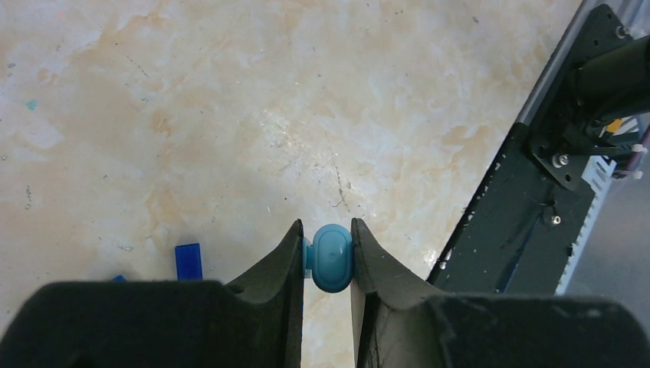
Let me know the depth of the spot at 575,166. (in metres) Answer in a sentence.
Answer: From the lens, the spot at 575,166 is about 0.307 metres away.
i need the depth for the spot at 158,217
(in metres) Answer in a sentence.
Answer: The spot at 158,217 lies at roughly 0.186 metres from the camera.
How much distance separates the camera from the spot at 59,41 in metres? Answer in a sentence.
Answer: The z-distance from the camera to the spot at 59,41 is 0.173 metres.
